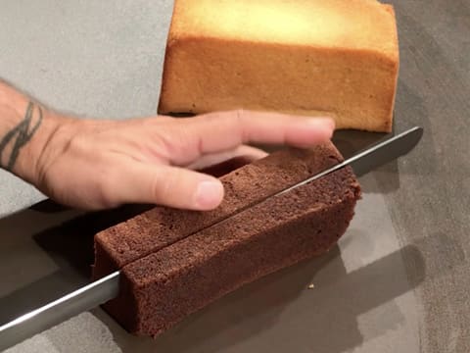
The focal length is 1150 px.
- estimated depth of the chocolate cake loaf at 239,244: 59.3 cm
